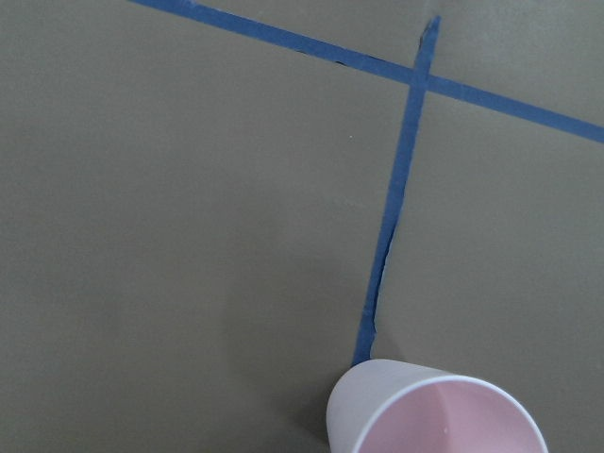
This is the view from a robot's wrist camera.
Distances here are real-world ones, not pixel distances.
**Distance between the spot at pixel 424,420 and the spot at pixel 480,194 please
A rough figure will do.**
Roughly 13 cm.

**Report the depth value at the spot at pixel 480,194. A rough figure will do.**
Roughly 26 cm.

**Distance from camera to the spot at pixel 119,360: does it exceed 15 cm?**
Yes.

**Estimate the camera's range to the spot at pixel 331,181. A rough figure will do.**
Roughly 24 cm.

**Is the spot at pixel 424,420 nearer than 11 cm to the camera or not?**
No.

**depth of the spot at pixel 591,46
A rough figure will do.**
Roughly 28 cm.

